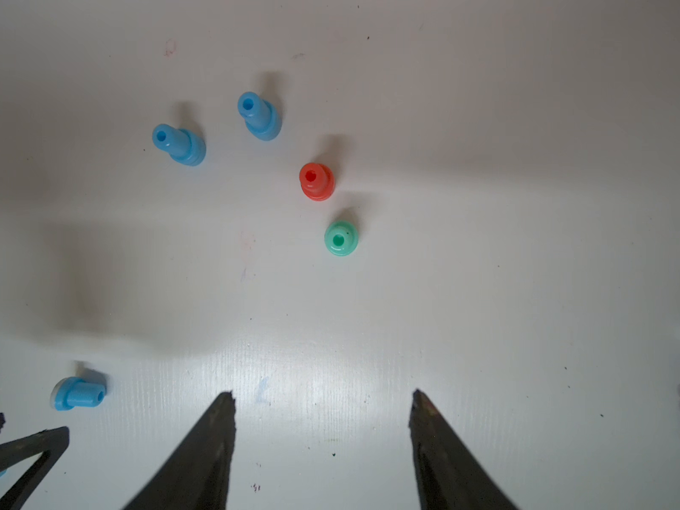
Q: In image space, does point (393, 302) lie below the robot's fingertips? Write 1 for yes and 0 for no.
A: 0
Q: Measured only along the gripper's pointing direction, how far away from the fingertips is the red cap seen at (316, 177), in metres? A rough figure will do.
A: 0.13 metres
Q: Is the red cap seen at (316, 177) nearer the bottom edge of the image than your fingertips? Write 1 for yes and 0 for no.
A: 0
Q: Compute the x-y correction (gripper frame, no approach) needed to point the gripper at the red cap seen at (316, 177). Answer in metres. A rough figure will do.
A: left: 0.01 metres and up: 0.04 metres
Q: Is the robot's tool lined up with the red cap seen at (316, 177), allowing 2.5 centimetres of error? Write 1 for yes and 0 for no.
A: 0
